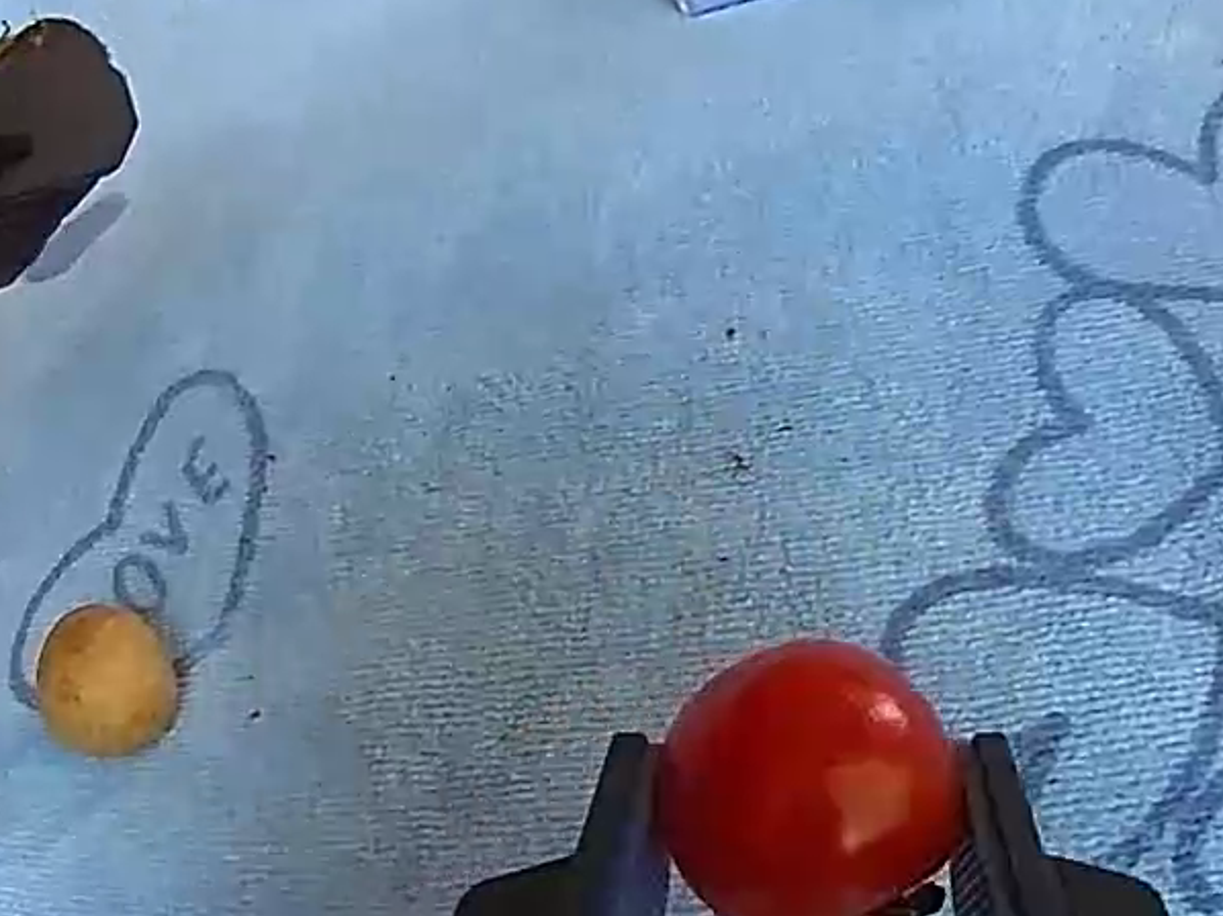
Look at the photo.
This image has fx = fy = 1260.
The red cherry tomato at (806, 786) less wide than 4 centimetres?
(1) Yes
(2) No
(1) Yes
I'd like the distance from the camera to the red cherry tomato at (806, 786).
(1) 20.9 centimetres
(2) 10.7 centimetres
(2) 10.7 centimetres
